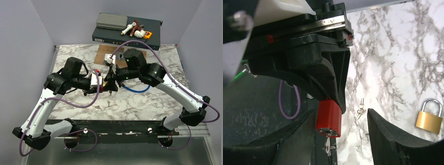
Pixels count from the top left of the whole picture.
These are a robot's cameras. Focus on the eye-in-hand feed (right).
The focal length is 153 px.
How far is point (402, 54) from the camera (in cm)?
53.0
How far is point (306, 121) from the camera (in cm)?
11.2
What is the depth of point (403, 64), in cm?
51.9
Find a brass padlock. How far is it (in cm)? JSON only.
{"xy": [429, 120], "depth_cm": 44.3}
